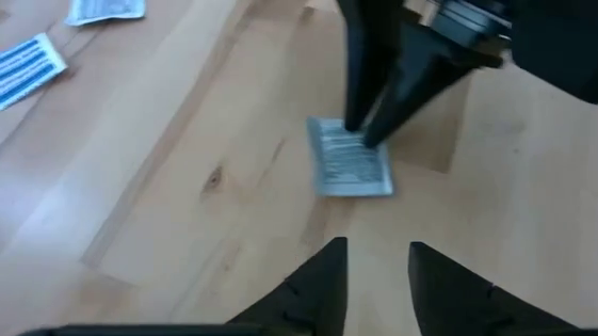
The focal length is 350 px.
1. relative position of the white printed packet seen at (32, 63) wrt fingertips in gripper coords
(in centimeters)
23 cm to the left, 6 cm up and 16 cm forward in the hand's frame.
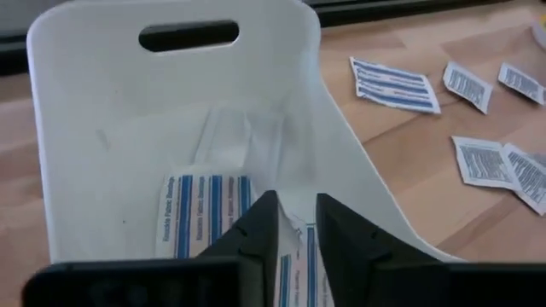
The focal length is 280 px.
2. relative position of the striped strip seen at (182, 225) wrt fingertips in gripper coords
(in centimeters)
6 cm to the left, 4 cm down and 4 cm forward in the hand's frame.
